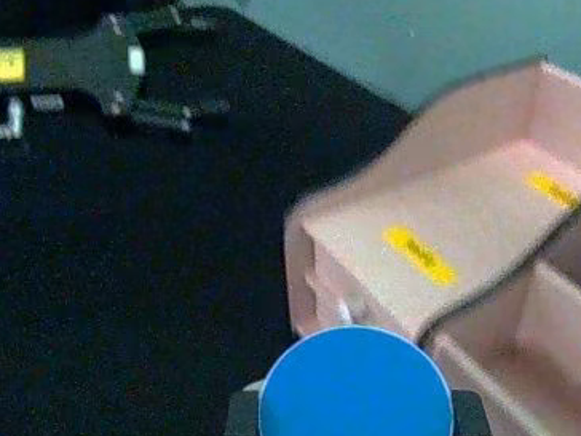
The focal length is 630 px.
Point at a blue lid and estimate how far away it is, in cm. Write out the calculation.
Pixel: (356, 422)
Edges: (259, 418), (452, 418)
Apparent span = 452 − 259 = 193 px
Actual span ≈ 4.5 cm
Depth = focal length × actual span ÷ apparent span = 630 × 4.5 ÷ 193 = 14.7 cm
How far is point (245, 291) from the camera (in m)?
0.42
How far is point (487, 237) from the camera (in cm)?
33.5
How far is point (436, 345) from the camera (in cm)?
26.7
